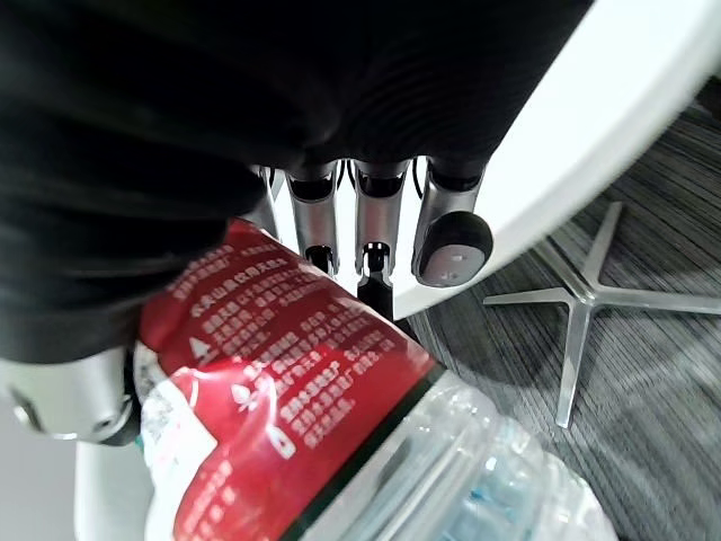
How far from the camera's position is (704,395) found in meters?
0.46

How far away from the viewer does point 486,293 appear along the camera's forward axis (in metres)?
0.82

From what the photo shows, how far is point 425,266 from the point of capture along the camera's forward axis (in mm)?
117

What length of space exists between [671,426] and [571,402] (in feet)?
0.44

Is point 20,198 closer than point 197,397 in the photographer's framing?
Yes

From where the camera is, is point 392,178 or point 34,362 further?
point 392,178

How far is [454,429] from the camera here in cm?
6.8

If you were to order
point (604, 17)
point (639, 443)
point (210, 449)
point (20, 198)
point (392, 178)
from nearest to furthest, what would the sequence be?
1. point (20, 198)
2. point (210, 449)
3. point (392, 178)
4. point (604, 17)
5. point (639, 443)

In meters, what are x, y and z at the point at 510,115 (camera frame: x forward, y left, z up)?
(0.062, -0.029, 0.031)

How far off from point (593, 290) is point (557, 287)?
60mm

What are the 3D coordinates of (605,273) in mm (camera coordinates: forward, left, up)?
(624, -469, 21)

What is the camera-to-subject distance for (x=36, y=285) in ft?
0.16

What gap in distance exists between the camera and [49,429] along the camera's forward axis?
73 mm

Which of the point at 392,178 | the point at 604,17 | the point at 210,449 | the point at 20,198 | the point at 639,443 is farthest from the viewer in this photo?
the point at 639,443

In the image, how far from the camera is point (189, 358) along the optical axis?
71 mm

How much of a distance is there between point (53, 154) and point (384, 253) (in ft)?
0.36

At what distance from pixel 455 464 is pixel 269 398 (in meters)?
0.04

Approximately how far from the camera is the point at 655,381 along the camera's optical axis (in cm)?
50.7

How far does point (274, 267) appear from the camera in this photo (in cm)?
8.4

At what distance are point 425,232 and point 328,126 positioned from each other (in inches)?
2.58

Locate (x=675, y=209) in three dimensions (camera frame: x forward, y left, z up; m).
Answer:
(0.580, -0.562, 0.132)

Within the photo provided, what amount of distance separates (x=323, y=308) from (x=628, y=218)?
2.546 ft

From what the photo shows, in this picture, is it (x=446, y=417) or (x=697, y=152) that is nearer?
(x=446, y=417)
